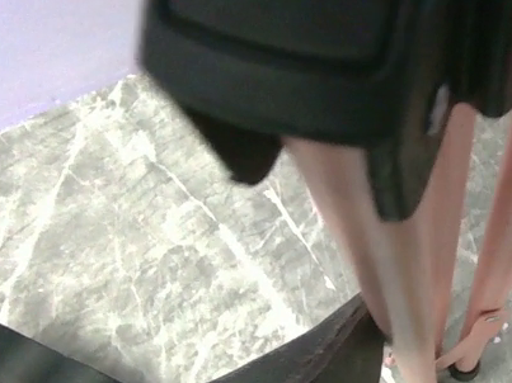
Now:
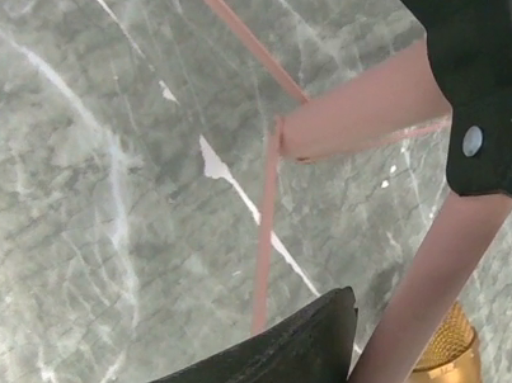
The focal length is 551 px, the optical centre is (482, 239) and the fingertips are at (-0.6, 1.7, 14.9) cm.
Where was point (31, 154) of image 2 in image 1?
[244, 330]
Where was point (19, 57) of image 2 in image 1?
[250, 273]
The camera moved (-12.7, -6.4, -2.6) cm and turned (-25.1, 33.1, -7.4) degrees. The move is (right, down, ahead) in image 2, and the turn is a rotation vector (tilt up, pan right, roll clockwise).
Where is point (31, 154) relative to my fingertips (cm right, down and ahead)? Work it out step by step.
Match in image 1: (244, 330)
Lens distortion: small
Without the rotation = (244, 330) rotated by (25.1, -33.1, 7.4) degrees = (-387, -37)
Disparity in x = -387 - 31 = -418 px
Pixels from centre = -387 - 482 = -869 px
Depth = (focal length · move right - pixels from centre · move ahead) / disparity = (551 · (-12.7) - (-869) · (-2.6)) / (-418) = (-6997.7 - 2259.4) / (-418) = -9257.1 / (-418) = 22.1 cm
Right of the camera ≈ -18.4 cm
Down from the camera ≈ -3.5 cm
From the fingertips = (right, down, depth) - fingertips = (-18.4, -3.5, 22.1) - (-0.6, 1.7, 14.9) = (-17.8, -5.2, 7.2) cm
Between the fingers? no
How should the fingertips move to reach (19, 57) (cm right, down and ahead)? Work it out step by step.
Match in image 1: (250, 273)
Lens distortion: small
Without the rotation = (250, 273) rotated by (25.1, -33.1, 7.4) degrees = (-404, -148)
Disparity in x = -404 - 19 = -423 px
Pixels from centre = -404 - 482 = -886 px
Depth = (focal length · move right - pixels from centre · move ahead) / disparity = (551 · (-12.7) - (-886) · (-2.6)) / (-423) = (-6997.7 - 2303.6) / (-423) = -9301.3 / (-423) = 22.0 cm
Right of the camera ≈ -18.8 cm
Down from the camera ≈ -7.4 cm
From the fingertips = (right, down, depth) - fingertips = (-18.8, -7.4, 22.0) - (-0.6, 1.7, 14.9) = (-18.2, -9.1, 7.1) cm
Between the fingers? no
